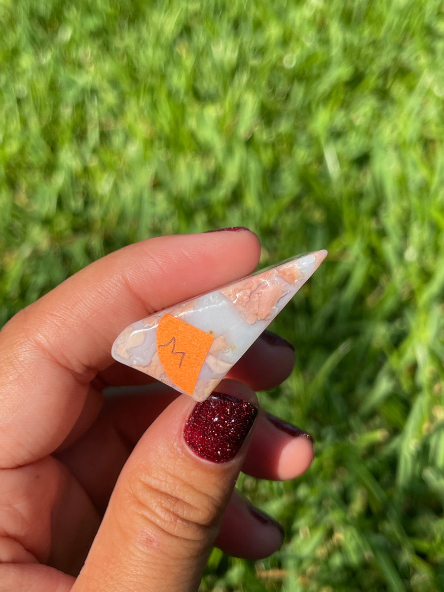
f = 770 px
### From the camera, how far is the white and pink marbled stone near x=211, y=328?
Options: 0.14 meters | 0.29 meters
0.14 meters

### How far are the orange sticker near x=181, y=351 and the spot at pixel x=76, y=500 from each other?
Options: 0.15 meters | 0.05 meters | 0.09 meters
0.05 meters

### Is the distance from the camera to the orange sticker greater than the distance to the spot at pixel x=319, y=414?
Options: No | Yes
No

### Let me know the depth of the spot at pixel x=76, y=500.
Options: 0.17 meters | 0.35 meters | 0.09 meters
0.17 meters

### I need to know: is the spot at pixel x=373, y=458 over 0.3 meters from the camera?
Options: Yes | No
No

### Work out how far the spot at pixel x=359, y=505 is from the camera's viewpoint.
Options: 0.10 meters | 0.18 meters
0.18 meters

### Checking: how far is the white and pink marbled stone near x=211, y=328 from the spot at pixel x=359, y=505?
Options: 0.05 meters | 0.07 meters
0.07 meters

